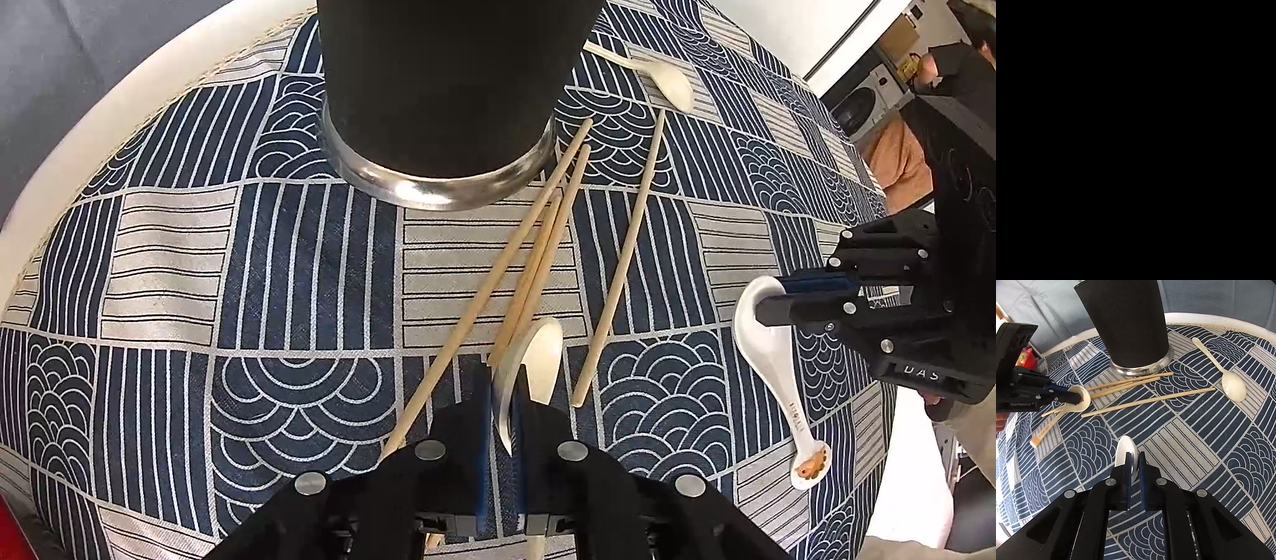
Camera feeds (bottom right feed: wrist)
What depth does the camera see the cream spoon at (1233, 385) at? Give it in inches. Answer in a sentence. The estimated depth of the cream spoon at (1233, 385) from the camera is 5.4 in.
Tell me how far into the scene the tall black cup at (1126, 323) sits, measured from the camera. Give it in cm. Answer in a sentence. The depth of the tall black cup at (1126, 323) is 12.8 cm.
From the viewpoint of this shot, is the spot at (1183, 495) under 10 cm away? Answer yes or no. yes
